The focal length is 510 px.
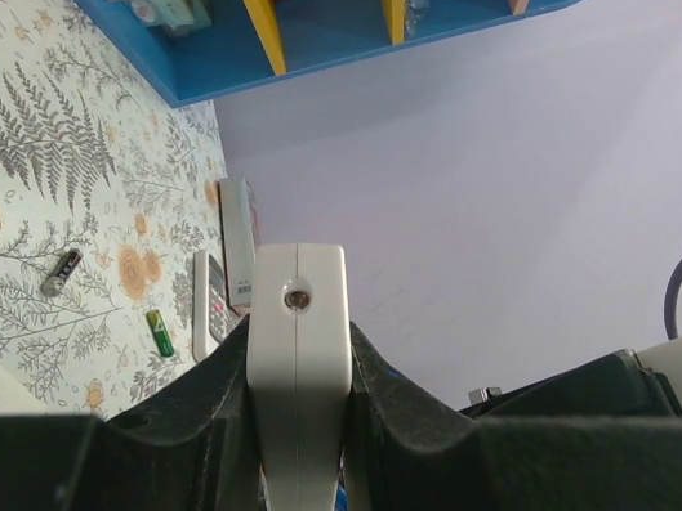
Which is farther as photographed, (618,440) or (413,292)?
(413,292)

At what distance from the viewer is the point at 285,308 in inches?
4.09

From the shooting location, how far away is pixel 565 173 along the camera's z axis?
795 mm

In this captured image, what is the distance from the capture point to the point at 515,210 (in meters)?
0.800

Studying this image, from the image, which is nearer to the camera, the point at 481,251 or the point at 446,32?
the point at 446,32

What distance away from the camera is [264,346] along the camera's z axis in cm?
9.8

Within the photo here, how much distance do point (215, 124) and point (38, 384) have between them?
58.8cm

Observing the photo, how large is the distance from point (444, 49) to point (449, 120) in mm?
114

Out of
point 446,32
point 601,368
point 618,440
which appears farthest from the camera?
point 446,32

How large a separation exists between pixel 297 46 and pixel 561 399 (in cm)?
49.1

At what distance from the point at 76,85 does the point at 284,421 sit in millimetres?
376

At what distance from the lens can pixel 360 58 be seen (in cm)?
57.2

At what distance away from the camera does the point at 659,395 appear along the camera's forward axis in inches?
8.05

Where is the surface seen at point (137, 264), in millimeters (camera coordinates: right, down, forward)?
(-174, 8, 420)

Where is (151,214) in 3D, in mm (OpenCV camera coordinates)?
(-180, -39, 470)

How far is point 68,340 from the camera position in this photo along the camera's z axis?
1.004ft

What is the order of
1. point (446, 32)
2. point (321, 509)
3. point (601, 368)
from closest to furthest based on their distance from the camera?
point (321, 509), point (601, 368), point (446, 32)

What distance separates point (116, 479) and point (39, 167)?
1.095 ft

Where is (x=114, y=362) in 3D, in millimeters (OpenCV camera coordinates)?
(-164, 77, 353)

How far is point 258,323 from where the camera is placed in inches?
3.99

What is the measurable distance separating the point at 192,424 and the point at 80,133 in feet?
1.208

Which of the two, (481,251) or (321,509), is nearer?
(321,509)

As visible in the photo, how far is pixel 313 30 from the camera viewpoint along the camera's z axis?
22.72 inches
